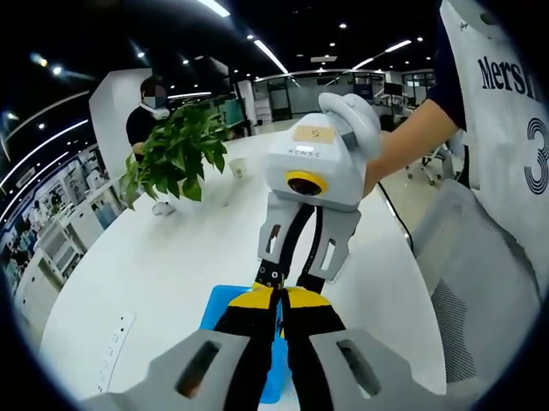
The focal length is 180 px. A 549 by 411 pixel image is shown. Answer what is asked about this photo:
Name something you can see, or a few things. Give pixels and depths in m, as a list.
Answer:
- container (219, 309): 0.245 m

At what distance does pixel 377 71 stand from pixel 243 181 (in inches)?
257.46

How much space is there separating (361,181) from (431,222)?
293 mm

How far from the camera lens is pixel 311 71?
15.560ft

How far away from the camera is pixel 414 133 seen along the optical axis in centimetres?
16.7

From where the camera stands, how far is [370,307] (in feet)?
0.743

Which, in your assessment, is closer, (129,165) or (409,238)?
(409,238)

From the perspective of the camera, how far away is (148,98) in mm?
920

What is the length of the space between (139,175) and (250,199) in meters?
0.369

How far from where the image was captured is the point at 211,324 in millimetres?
213

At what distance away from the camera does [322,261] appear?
5.58 inches

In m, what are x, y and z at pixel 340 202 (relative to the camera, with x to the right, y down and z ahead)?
(0.046, -0.003, 0.128)

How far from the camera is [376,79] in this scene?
4.255 m

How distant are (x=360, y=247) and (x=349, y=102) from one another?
0.307 metres

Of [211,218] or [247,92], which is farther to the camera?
[247,92]

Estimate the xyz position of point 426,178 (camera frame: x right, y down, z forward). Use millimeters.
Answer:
(2027, -383, 1834)

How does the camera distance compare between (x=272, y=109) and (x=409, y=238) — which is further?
(x=272, y=109)

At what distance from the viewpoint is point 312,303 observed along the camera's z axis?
0.086 meters
